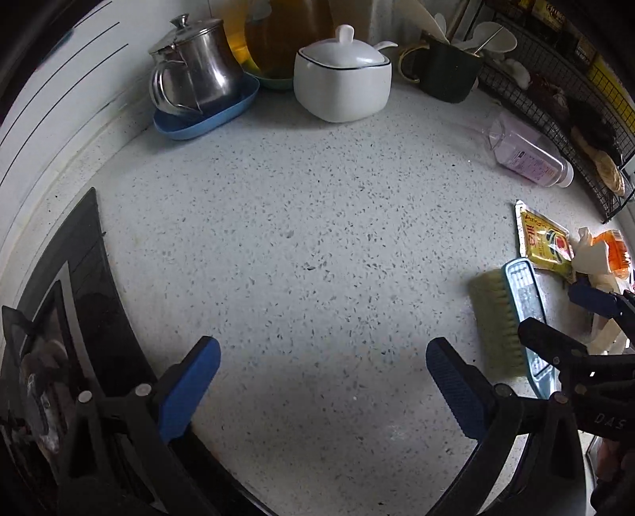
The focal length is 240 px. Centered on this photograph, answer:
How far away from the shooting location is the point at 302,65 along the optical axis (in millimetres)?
153

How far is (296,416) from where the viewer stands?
0.118m

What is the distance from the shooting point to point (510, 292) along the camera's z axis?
0.443 ft

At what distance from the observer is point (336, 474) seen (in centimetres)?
10.4

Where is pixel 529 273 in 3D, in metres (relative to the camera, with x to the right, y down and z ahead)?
(0.169, 0.005, 0.142)

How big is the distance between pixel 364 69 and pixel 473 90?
0.286 m

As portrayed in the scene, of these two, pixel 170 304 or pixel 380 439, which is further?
pixel 170 304

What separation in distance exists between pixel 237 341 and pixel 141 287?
87 millimetres

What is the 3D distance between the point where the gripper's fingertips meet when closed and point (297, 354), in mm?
19

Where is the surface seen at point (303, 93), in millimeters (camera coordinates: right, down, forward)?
(-16, -155, 177)

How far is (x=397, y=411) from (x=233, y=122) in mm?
275

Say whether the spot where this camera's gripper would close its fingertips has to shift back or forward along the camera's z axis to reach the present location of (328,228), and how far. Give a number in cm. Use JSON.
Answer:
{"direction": "forward", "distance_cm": 2.8}

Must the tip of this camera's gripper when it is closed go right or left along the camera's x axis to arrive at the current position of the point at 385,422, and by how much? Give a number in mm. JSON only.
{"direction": "right", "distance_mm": 38}

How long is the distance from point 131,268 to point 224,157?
0.120m

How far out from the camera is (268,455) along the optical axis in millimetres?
108

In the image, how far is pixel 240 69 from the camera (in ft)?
0.562

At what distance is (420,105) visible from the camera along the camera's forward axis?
218 mm

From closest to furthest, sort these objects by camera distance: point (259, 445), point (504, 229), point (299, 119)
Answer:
point (259, 445) < point (504, 229) < point (299, 119)

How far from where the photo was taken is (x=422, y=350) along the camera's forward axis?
13.1 centimetres

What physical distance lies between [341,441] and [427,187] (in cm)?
19.0

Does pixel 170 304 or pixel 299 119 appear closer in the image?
pixel 170 304

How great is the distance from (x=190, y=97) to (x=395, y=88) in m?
0.232

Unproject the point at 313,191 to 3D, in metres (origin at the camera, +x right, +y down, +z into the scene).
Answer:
(-0.005, -0.055, 0.169)

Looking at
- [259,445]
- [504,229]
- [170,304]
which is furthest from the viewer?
[504,229]

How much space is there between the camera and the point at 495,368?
4.93 inches

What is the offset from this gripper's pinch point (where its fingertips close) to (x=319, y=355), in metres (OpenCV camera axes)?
(-0.001, 0.015, 0.000)
